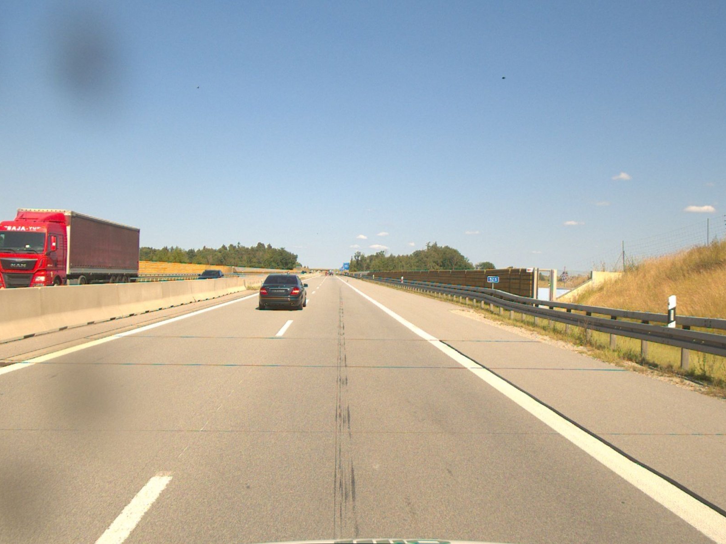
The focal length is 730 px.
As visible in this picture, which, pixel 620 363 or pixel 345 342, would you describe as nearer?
pixel 620 363

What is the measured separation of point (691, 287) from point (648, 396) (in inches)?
630

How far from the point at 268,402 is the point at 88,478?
131 inches

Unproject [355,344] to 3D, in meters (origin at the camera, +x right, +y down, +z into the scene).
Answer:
(-0.16, 1.46, 15.47)

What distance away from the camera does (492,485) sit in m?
5.33

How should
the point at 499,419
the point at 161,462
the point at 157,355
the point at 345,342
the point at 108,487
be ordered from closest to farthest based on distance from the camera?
the point at 108,487 → the point at 161,462 → the point at 499,419 → the point at 157,355 → the point at 345,342

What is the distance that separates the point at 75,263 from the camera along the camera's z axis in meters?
36.5

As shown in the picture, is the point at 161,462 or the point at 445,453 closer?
the point at 161,462

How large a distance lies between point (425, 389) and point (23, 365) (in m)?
6.40

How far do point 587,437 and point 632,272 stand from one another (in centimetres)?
2687

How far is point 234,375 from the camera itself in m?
10.6

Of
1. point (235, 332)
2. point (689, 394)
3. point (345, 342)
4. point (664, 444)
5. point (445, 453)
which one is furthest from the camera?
point (235, 332)

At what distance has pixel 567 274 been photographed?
34.1m

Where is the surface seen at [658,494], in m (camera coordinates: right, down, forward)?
(2.04, 1.47, 5.10)

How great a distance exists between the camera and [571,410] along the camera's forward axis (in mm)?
8196

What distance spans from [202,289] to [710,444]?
32.1 m

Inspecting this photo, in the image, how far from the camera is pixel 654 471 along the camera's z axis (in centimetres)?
575

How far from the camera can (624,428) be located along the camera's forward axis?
7.38 m

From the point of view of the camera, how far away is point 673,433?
23.4 feet

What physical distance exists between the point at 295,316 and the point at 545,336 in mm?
9179

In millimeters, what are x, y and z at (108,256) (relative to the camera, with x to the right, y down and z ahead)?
(-14633, -865, 41903)

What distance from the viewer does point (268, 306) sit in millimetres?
27460

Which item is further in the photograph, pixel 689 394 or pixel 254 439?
pixel 689 394
